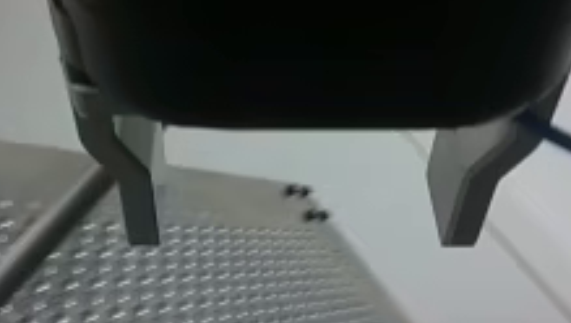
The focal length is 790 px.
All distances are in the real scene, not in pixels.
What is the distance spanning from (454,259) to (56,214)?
3.056ft

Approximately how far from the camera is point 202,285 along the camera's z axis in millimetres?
486

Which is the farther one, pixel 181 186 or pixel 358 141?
pixel 358 141

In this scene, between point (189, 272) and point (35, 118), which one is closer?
point (189, 272)

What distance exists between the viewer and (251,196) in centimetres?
64.9

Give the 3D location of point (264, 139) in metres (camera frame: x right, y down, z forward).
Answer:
(-0.035, -0.037, 1.306)

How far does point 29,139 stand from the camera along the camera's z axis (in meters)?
1.586

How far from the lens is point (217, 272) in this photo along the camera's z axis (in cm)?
51.2

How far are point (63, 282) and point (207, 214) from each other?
0.182m

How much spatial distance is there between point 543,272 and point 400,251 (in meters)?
0.198

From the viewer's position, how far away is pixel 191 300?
462 mm

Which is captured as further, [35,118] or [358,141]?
[35,118]

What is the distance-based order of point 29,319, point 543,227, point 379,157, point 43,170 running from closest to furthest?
point 29,319, point 43,170, point 379,157, point 543,227

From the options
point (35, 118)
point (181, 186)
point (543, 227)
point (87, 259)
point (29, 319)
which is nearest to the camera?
point (29, 319)

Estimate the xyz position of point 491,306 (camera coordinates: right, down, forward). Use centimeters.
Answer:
(28.4, 20.0, 110.7)

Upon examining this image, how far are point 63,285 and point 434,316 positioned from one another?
0.839 metres

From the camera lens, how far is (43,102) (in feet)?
5.177

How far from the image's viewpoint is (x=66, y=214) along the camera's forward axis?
0.267 m

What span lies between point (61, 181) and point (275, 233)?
0.715 ft

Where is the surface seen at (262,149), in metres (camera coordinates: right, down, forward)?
(-0.039, -0.019, 1.306)

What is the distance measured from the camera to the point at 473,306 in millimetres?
1119

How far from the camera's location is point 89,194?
264 millimetres

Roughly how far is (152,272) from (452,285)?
29.78 inches
